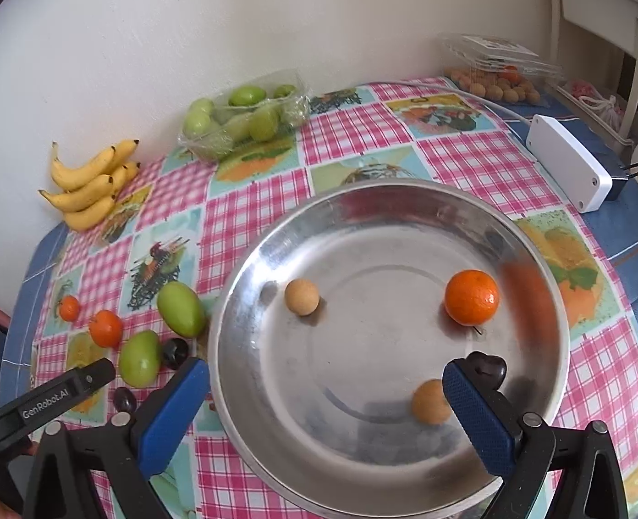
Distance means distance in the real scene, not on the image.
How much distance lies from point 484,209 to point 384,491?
0.650 ft

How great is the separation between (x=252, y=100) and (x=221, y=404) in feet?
1.183

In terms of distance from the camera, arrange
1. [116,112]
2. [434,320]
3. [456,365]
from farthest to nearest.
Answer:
[116,112] > [434,320] > [456,365]

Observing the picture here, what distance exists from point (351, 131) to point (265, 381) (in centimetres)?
28.6

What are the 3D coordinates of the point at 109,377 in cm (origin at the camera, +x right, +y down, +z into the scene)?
(-15.8, 8.5, 15.4)

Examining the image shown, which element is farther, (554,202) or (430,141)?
(430,141)

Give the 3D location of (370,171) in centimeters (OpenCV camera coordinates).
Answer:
(5.1, -8.8, 27.1)

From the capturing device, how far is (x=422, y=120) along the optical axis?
0.979ft

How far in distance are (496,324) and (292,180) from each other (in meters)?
0.235

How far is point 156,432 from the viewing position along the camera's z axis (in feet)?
0.202

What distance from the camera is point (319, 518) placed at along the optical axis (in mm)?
121

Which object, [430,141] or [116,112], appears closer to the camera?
[430,141]

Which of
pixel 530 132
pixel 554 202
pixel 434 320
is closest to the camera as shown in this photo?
pixel 434 320

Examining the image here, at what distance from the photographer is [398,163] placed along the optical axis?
26.8cm

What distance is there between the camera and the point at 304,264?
224mm

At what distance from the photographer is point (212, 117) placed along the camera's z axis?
13.36 inches

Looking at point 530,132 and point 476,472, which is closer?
point 476,472

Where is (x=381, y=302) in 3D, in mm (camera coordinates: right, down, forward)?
(45, 30, 195)

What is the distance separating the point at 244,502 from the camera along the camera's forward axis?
13.4 centimetres

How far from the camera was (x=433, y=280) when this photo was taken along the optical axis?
194 millimetres

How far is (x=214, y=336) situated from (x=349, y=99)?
0.372m

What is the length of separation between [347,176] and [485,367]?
0.698 ft

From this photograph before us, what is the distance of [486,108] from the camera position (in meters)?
0.301
